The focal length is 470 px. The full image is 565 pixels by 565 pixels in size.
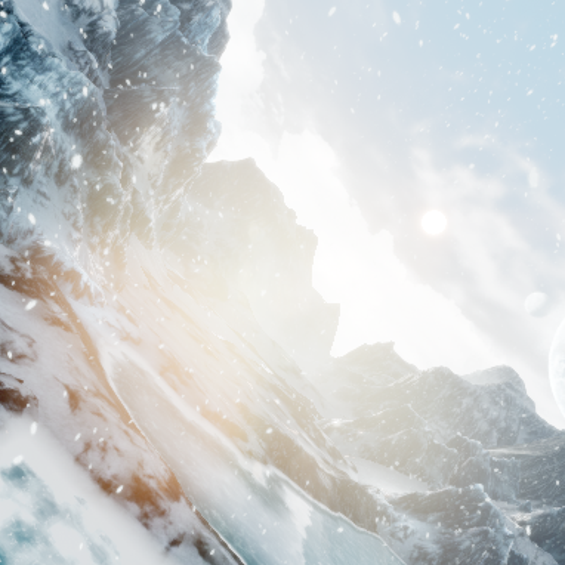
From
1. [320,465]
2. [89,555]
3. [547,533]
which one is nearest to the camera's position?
[89,555]

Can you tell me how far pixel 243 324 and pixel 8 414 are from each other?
194 ft

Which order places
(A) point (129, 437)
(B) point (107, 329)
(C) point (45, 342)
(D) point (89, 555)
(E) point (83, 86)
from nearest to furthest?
1. (D) point (89, 555)
2. (A) point (129, 437)
3. (C) point (45, 342)
4. (B) point (107, 329)
5. (E) point (83, 86)

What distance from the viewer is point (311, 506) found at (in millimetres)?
18792

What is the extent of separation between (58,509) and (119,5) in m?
34.8

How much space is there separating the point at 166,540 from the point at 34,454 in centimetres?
248

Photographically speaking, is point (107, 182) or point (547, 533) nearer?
point (107, 182)

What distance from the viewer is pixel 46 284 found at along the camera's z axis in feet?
37.7

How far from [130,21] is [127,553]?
108ft

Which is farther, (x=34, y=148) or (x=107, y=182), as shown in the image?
(x=107, y=182)

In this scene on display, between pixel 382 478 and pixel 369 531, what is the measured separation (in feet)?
44.2

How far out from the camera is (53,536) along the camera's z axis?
638 centimetres

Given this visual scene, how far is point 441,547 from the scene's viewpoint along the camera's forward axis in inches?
1028

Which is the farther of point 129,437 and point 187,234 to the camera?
point 187,234

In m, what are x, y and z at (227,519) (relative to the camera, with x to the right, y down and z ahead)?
(-1.28, 5.68, 11.49)

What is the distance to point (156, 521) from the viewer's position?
8.02 meters

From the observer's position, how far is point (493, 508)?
2925 cm

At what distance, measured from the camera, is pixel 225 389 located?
2176 centimetres

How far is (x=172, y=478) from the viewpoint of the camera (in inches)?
365

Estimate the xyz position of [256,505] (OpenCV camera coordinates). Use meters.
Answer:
(-0.70, 6.51, 13.97)

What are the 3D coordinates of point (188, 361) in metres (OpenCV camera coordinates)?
(-3.92, 3.37, 20.59)

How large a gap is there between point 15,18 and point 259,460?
17631mm

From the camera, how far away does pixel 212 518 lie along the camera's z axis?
10796 mm
